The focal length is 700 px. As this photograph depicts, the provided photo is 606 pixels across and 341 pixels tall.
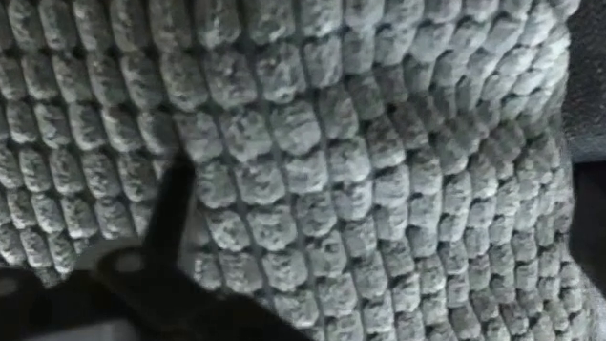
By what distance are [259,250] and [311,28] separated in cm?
5.5

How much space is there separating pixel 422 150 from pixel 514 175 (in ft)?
0.106

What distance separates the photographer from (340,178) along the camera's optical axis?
161 mm

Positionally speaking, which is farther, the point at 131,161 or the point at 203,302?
the point at 131,161

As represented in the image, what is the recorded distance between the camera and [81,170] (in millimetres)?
170

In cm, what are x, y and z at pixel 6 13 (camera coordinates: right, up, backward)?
(-7.1, 3.7, -16.0)

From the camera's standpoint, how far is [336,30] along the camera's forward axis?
0.481 feet

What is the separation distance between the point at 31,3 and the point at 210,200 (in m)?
0.061

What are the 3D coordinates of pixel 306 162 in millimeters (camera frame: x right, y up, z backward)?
(1, 2, -158)

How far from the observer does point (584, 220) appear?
162mm

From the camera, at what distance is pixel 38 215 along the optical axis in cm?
18.1

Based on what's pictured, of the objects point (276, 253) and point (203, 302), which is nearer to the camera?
point (203, 302)

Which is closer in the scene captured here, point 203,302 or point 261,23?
point 203,302

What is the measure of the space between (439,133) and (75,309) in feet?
0.311

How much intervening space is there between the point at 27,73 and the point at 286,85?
0.215 feet

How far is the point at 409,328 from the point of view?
0.617 ft

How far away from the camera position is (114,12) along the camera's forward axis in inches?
5.79

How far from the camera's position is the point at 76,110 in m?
0.162

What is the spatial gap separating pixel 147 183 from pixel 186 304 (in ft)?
0.220

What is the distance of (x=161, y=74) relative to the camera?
150 millimetres

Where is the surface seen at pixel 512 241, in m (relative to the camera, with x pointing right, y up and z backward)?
(0.056, -0.019, -0.196)
